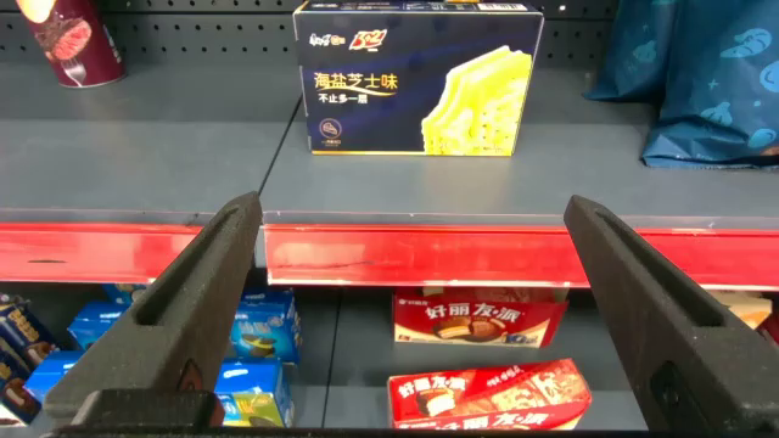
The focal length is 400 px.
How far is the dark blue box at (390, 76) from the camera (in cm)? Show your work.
True span ≈ 17.0 cm
Endpoints: (300, 75), (531, 79)
Apparent span = √((531 − 300)² + (79 − 75)²) = 231 px
Depth = focal length × true span ÷ apparent span = 400 × 17.0 ÷ 231 = 29.4 cm
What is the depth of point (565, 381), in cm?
51.5
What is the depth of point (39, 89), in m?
0.417
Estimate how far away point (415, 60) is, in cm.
28.9
